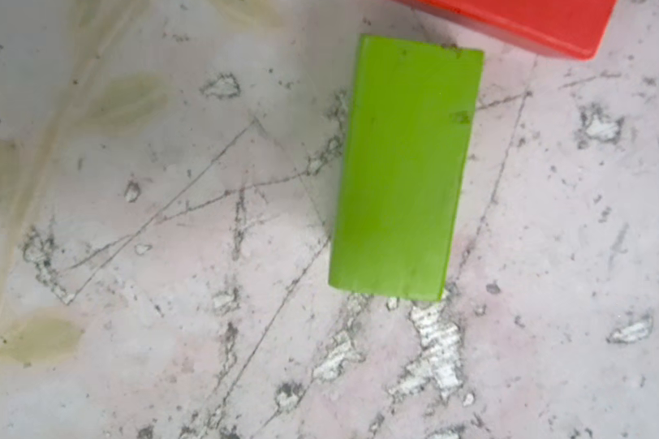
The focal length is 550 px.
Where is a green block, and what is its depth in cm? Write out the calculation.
Pixel: (403, 170)
Edge pixels: (385, 296), (422, 42)
Size in pixels = sqrt((422 - 385)^2 + (296 - 42)^2) = 257 px
Real size ≈ 5.9 cm
Distance = focal length * real size / size in pixels = 550 * 5.9 / 257 = 12.6 cm
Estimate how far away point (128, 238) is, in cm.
16.8
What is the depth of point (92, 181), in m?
0.164
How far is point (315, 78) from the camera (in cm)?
15.8
